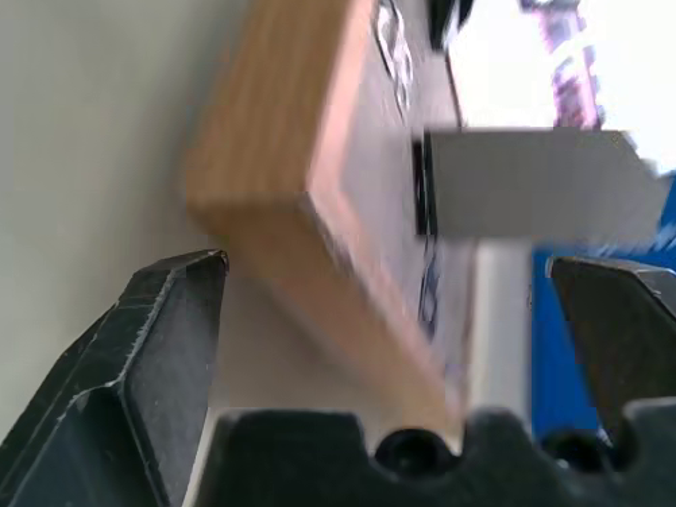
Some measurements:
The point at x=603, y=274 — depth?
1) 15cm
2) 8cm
2)
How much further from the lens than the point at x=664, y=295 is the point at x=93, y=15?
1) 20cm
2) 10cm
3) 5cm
3)
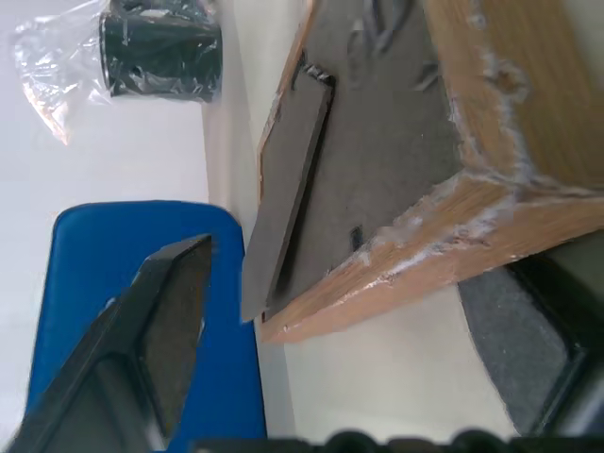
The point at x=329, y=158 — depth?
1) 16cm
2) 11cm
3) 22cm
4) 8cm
2)
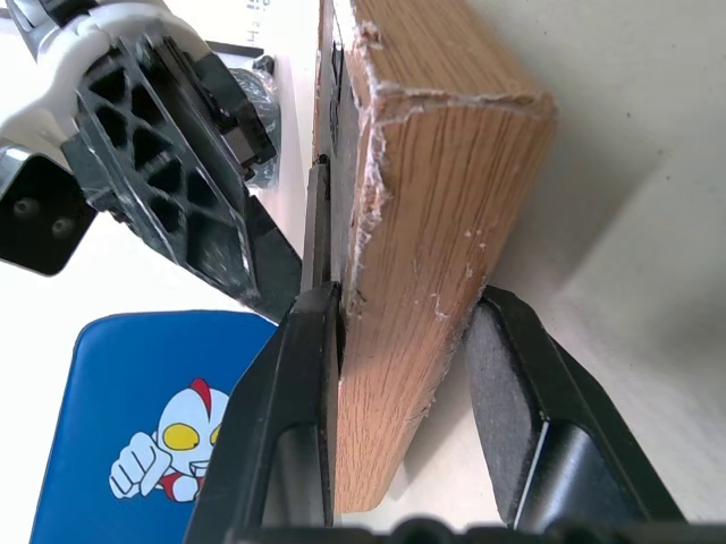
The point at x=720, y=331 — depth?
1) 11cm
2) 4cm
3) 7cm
3)
